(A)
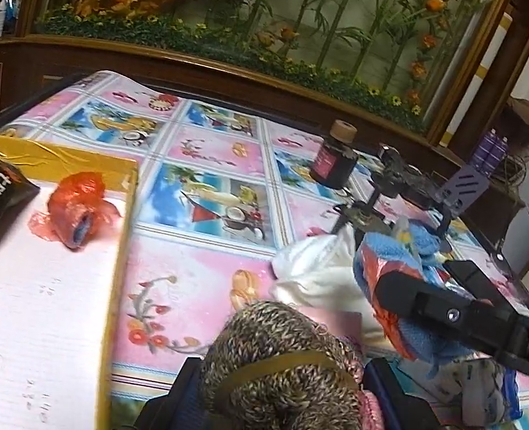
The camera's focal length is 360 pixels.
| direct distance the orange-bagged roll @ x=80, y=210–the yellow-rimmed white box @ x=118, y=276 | 3.0 inches. |
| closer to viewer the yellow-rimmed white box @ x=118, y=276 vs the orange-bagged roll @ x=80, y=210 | The yellow-rimmed white box. |
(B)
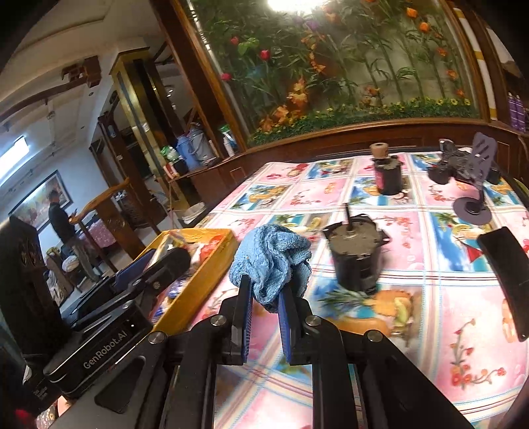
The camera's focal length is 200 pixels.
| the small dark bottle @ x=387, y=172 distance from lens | 11.9 inches. |
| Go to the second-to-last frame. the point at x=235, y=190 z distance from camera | 16.1 inches. |
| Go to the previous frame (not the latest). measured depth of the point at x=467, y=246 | 21.2 inches. |
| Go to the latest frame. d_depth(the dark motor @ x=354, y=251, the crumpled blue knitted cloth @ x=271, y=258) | 2.6 inches. |
